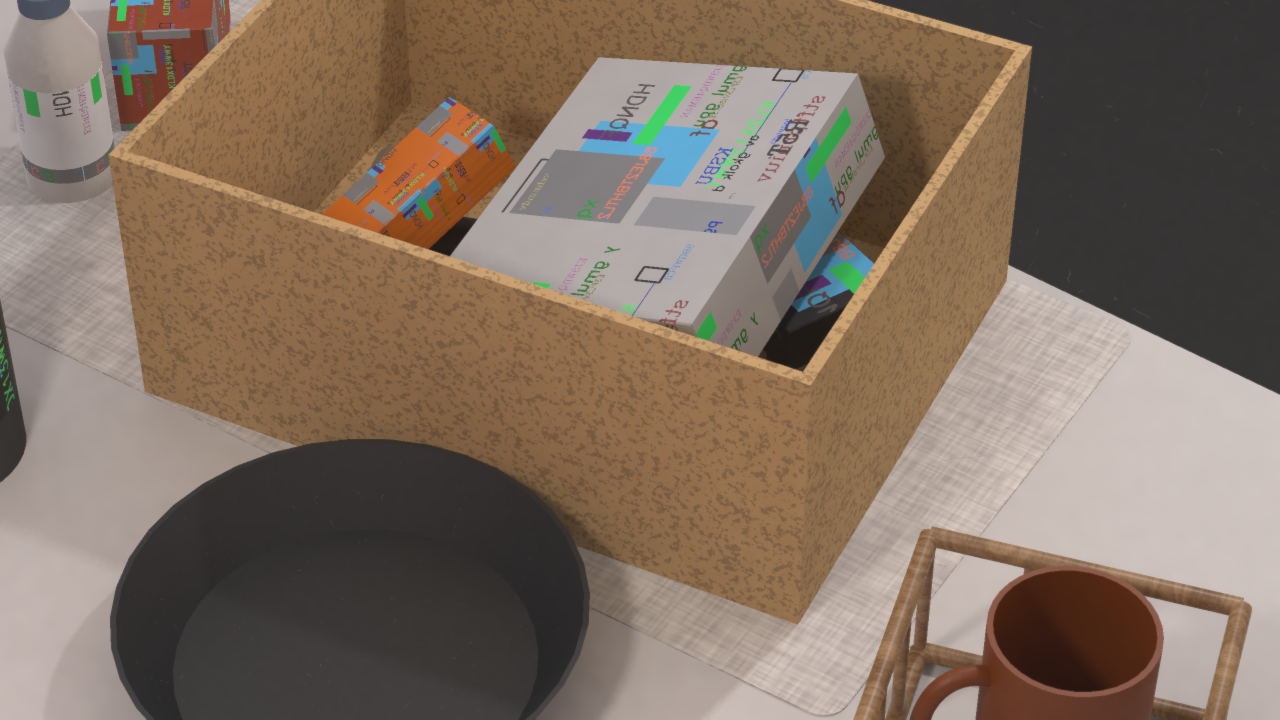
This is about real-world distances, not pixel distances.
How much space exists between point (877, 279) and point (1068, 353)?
0.248m

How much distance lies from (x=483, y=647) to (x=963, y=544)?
255 millimetres

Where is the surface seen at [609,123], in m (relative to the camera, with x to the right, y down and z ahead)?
(-0.017, -0.131, 1.663)

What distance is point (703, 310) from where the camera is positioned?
151.6cm

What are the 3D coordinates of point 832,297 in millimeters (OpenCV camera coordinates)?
(104, -34, 1633)

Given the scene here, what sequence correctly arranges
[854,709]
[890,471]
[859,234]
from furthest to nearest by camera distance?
1. [859,234]
2. [890,471]
3. [854,709]

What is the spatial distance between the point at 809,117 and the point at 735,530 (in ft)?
0.766

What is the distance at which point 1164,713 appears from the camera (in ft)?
4.930

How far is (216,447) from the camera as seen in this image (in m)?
1.655

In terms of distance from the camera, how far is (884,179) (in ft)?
5.703

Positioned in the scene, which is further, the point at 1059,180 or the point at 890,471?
the point at 1059,180

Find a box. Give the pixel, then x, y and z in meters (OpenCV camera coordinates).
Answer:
(685, 193), at (0.024, -0.088, 1.592)

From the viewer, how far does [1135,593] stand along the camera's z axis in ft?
4.668

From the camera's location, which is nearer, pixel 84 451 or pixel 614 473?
pixel 614 473

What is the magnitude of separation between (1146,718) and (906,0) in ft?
6.672

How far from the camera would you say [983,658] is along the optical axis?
1421 millimetres

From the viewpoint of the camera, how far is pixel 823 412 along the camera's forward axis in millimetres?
1477

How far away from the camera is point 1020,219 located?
10.129 ft
